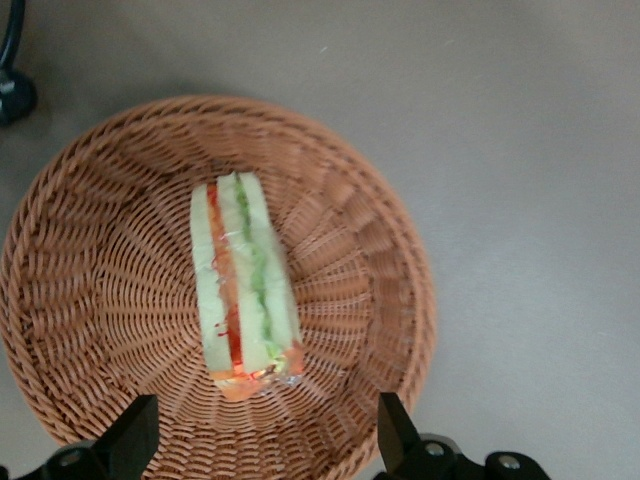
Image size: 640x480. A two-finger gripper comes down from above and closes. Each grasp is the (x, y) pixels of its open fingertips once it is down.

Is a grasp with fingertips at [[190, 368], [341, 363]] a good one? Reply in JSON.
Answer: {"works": true}

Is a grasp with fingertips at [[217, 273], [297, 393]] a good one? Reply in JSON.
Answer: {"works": false, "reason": "slips"}

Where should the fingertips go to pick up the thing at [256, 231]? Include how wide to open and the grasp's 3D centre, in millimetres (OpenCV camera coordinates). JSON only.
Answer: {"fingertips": [[181, 324], [318, 300]], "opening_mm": 77, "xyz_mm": [-40, 37, 213]}

